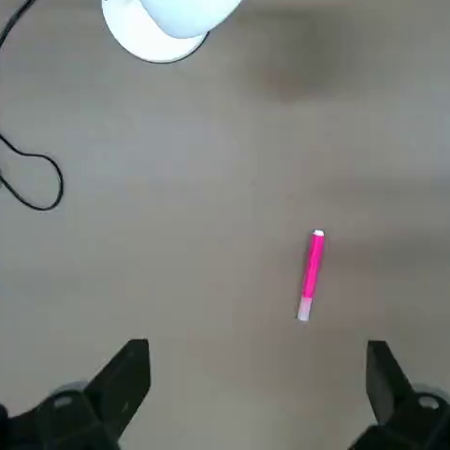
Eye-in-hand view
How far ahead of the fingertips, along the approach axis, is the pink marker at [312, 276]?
That'd be 36.1 centimetres.
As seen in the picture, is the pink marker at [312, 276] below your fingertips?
No.
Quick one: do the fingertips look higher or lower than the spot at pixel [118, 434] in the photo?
In the photo, the fingertips appear higher than the spot at pixel [118, 434].
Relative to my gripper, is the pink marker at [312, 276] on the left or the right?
Right, as far as I can tell.
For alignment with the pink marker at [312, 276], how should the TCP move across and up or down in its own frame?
The gripper should go 4.7 centimetres to the right and 6.5 centimetres down.
